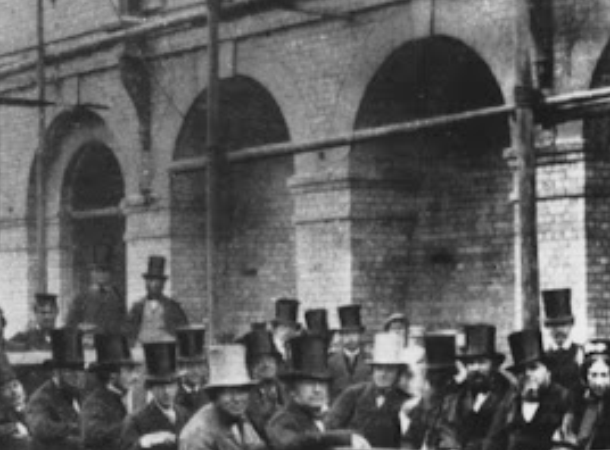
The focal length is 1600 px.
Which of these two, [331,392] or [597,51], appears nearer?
[331,392]

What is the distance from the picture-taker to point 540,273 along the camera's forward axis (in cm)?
1311

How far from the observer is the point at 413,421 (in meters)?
9.28

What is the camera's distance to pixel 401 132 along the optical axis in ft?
43.6

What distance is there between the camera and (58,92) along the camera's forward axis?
1724 cm

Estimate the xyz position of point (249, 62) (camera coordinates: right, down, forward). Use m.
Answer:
(-0.54, -1.55, 15.37)

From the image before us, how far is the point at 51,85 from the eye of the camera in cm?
1732

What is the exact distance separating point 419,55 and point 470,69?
743 mm

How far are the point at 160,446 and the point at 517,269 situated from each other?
5.34m

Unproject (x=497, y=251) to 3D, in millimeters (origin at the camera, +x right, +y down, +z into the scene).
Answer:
(1711, 237, 14338)

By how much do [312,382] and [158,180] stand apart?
30.2ft

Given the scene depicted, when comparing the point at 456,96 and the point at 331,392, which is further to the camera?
the point at 456,96

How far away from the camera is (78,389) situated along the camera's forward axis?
28.5 ft

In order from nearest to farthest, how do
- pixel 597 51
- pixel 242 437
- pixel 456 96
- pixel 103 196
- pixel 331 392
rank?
1. pixel 242 437
2. pixel 331 392
3. pixel 597 51
4. pixel 456 96
5. pixel 103 196

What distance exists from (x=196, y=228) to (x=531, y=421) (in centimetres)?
821

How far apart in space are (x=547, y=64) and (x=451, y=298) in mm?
2496

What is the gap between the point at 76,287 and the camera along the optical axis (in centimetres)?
1788

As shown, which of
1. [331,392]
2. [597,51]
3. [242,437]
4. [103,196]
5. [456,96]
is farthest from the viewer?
[103,196]

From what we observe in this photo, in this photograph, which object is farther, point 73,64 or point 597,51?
point 73,64

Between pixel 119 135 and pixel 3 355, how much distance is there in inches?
279

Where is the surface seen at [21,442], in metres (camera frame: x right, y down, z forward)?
(-1.70, 1.30, 9.44)

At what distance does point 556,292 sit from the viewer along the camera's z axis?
411 inches

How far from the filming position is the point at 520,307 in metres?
12.3
